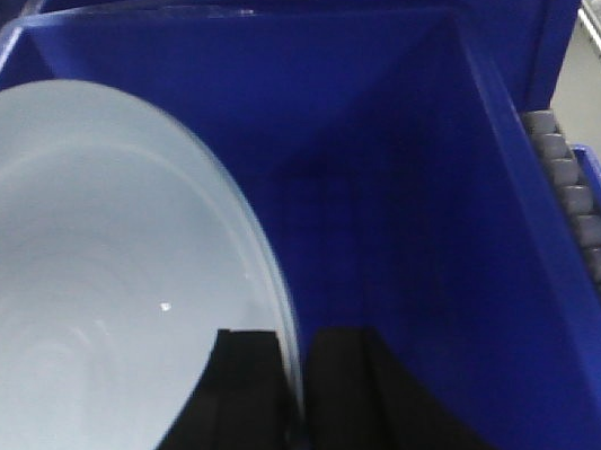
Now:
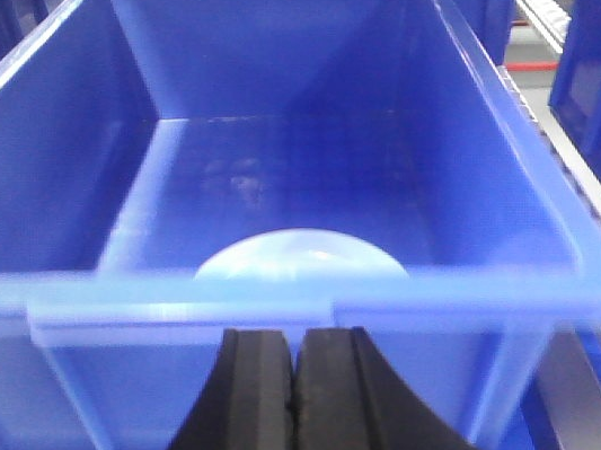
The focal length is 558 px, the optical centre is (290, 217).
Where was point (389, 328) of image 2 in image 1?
out of view
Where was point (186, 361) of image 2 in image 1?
out of view
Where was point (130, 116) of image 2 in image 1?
hidden
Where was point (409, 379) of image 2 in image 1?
out of view
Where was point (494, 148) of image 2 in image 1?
out of view
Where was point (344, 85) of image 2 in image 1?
[350, 146]
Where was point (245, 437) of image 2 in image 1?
on the gripper
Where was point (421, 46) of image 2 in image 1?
[460, 145]
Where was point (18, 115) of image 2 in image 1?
out of view
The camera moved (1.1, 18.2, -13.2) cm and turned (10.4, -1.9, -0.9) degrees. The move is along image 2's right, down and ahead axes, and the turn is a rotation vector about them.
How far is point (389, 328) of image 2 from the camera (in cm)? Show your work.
Match in image 1: out of view, so can't triangulate
Estimated depth ≈ 24.1 cm
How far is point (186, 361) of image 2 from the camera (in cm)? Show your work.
Match in image 1: out of view, so can't triangulate
Estimated depth ≈ 26.2 cm
